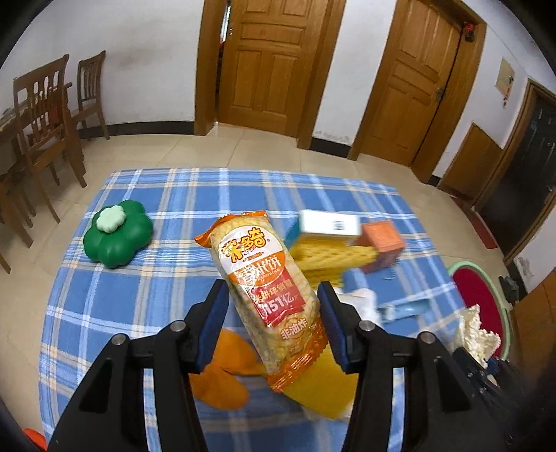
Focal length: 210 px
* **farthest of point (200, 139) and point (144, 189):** point (200, 139)
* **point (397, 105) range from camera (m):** 1.503
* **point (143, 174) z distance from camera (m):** 0.303
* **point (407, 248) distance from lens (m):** 0.282
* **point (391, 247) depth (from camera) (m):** 0.215
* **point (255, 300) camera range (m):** 0.103
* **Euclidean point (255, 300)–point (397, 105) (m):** 2.165
